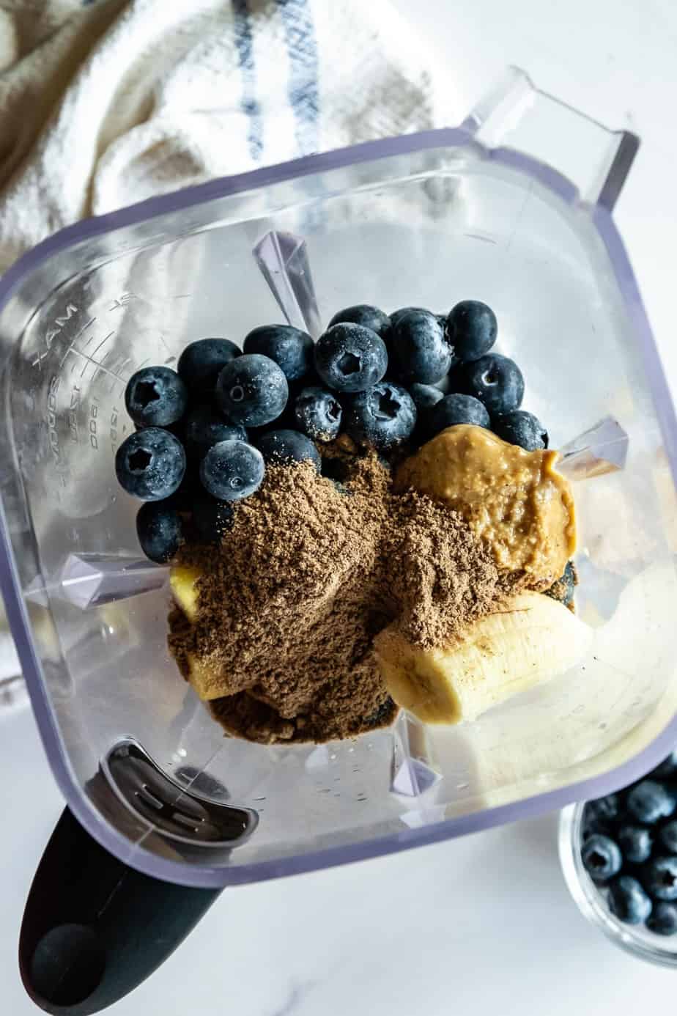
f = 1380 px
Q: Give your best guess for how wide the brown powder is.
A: roughly 7.9cm
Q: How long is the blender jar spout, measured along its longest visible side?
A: roughly 4.2cm
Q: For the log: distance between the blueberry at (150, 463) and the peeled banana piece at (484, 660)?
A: roughly 10.0cm
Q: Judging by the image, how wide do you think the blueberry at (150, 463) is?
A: roughly 1.9cm
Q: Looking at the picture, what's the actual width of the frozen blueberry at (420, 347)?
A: roughly 2.0cm
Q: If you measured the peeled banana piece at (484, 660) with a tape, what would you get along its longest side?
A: roughly 5.5cm
